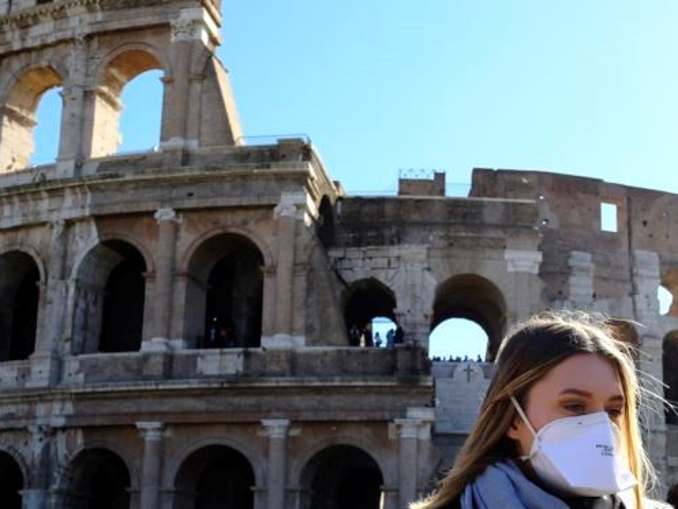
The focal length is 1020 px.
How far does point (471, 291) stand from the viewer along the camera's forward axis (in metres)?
25.2

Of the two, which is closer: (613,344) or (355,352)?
(613,344)

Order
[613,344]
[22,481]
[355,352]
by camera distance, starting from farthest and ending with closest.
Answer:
[22,481] → [355,352] → [613,344]

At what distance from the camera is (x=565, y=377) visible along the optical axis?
218 centimetres

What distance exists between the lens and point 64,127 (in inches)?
952

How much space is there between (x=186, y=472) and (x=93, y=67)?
31.7ft

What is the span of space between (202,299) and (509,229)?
7092 millimetres

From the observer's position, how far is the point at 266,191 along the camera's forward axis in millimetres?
21909

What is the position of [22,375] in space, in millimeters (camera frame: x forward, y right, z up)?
(22682, -6762, -2631)

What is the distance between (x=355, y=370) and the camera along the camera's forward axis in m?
20.5

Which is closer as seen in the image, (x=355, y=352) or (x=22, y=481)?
(x=355, y=352)

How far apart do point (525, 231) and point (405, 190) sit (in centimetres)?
449

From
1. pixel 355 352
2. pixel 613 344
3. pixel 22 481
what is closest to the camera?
pixel 613 344

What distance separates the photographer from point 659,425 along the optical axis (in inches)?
1004

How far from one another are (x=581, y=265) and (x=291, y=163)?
8.88 meters

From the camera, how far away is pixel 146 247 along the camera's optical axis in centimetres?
2262

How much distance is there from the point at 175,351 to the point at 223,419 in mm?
1914

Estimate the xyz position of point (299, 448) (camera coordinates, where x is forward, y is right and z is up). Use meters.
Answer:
(20.48, -0.78, -3.88)

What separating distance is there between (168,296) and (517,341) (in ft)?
66.6

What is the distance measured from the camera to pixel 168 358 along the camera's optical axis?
70.8ft

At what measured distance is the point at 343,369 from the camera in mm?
20573

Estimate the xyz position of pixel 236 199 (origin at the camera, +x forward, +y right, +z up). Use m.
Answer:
(22.01, -2.13, 1.14)
